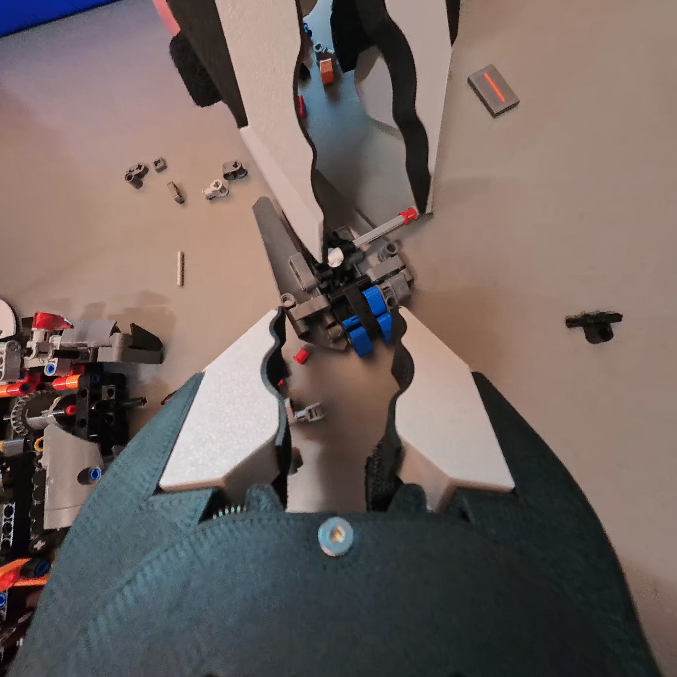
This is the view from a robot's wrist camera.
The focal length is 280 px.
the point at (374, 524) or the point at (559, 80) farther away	The point at (559, 80)
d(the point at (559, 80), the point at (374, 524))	10.1 in
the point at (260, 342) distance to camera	4.1 in
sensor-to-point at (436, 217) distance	6.7 in
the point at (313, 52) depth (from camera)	8.0 in
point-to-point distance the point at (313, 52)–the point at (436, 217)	6.1 in
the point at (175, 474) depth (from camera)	2.5 in
